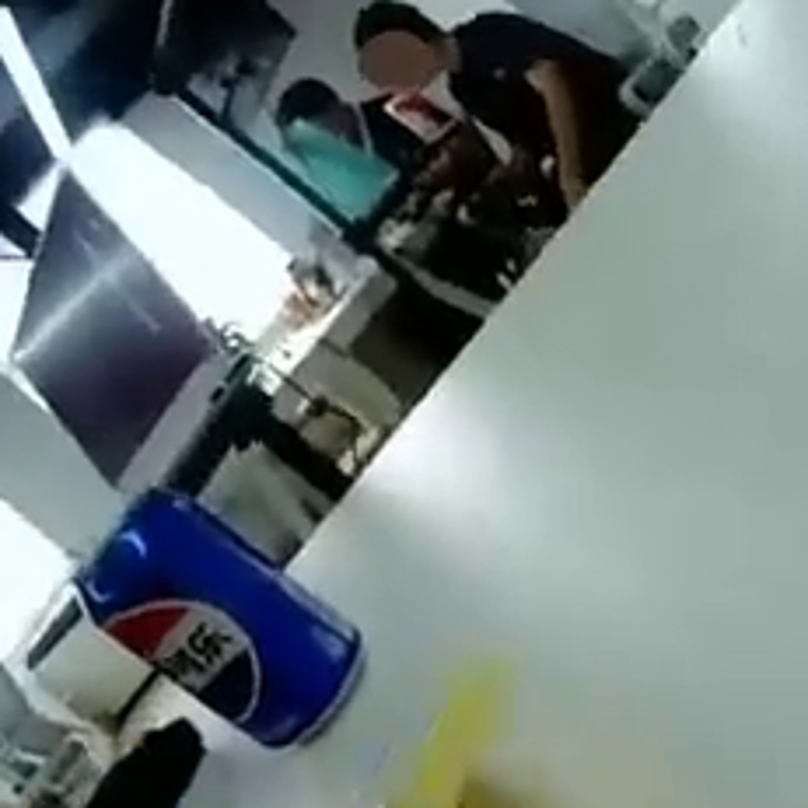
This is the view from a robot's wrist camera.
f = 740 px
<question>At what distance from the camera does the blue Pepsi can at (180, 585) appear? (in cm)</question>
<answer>Measured from the camera, the blue Pepsi can at (180, 585) is 26.5 centimetres away.</answer>
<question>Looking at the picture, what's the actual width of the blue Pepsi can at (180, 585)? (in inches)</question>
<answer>Edge to edge, the blue Pepsi can at (180, 585) spans 2.2 inches.</answer>
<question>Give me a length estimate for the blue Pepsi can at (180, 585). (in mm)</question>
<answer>The real-world length of the blue Pepsi can at (180, 585) comes to approximately 107 millimetres.</answer>
